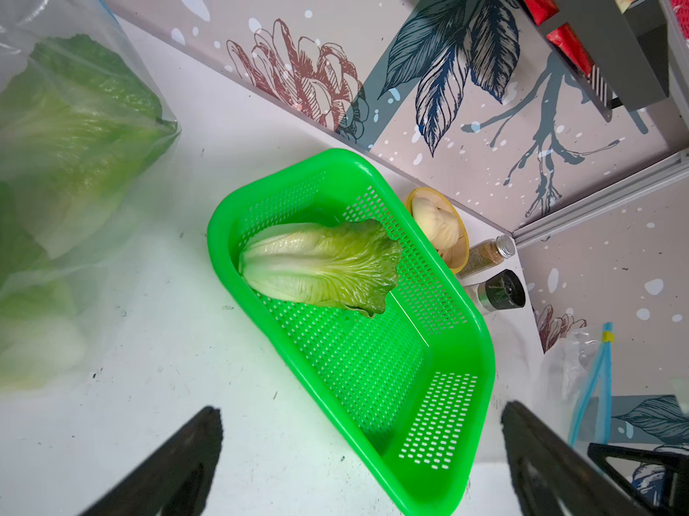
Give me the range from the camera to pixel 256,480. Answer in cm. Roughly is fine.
Along the camera's viewing axis, pixel 256,480 is 30 cm out.

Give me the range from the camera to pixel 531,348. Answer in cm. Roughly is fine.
Along the camera's viewing axis, pixel 531,348 is 67 cm out.

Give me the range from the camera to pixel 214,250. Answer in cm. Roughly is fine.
Along the camera's viewing axis, pixel 214,250 is 26 cm out.

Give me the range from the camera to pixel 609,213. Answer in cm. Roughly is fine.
Along the camera's viewing axis, pixel 609,213 is 71 cm out.

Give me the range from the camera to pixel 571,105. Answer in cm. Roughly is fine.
Along the camera's viewing axis, pixel 571,105 is 55 cm out.

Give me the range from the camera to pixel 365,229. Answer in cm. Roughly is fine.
Along the camera's viewing axis, pixel 365,229 is 34 cm out.

